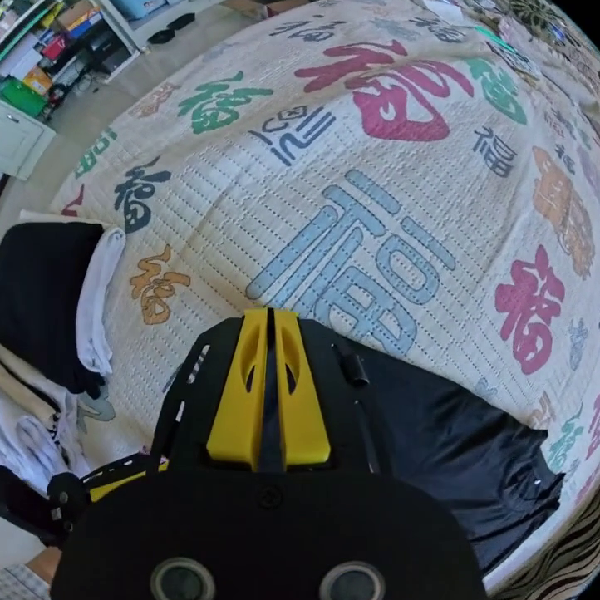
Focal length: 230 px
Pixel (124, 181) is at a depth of 15.2 centimeters.
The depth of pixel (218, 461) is 5.3 centimeters.
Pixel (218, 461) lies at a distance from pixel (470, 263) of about 18.2 centimeters.
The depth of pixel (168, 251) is 14.7 centimeters.
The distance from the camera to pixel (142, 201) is 14.8 centimeters.
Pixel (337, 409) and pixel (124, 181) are 23.0 centimeters apart.
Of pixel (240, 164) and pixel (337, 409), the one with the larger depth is pixel (240, 164).
